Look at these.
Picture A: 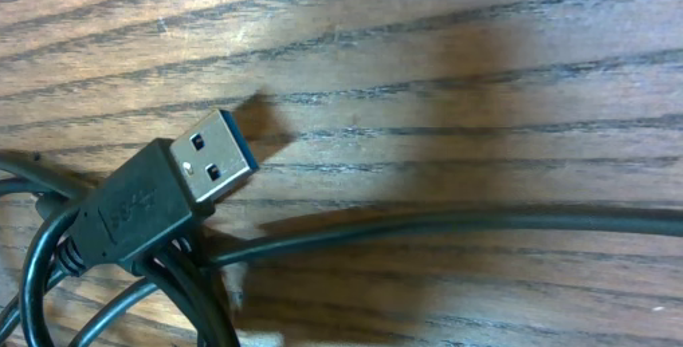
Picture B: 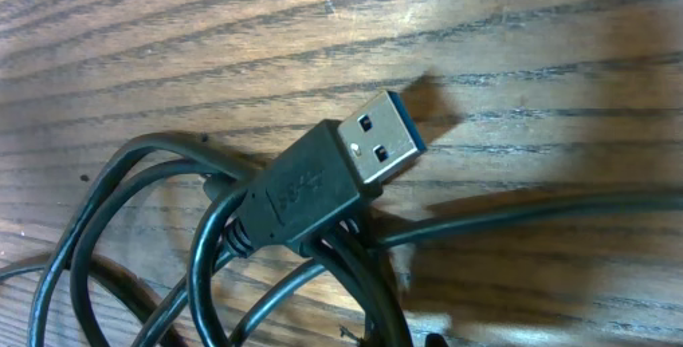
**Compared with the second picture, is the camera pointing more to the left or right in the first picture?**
Right

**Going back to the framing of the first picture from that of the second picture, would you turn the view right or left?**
Right

